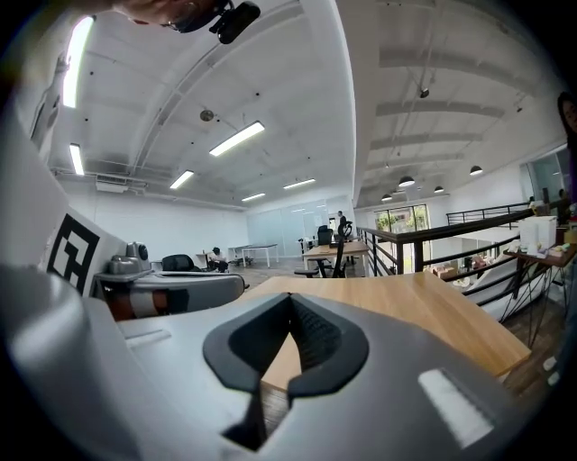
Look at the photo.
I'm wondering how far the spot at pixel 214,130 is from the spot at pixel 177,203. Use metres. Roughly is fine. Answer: approximately 3.3 m
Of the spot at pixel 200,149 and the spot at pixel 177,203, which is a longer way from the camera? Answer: the spot at pixel 177,203
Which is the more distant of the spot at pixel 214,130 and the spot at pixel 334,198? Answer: the spot at pixel 334,198
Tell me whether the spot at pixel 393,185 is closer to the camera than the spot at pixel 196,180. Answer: no
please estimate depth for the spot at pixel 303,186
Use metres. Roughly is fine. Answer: approximately 5.6 m
